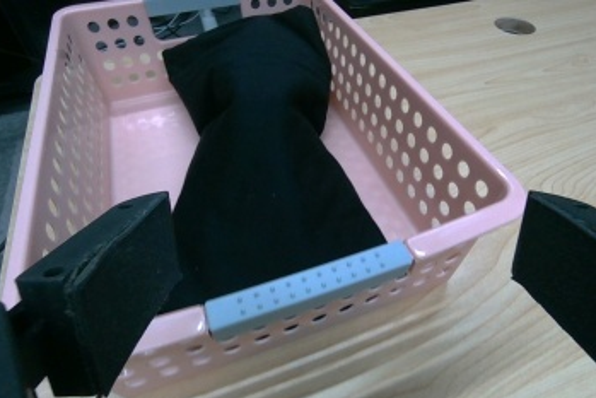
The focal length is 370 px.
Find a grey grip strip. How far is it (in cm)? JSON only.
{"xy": [309, 286], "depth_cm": 13.6}
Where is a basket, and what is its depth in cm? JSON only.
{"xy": [456, 200], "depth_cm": 20.7}
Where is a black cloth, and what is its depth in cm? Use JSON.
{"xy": [265, 171], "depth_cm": 20.6}
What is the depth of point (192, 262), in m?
0.203
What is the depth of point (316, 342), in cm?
20.7
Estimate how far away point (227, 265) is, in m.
0.197
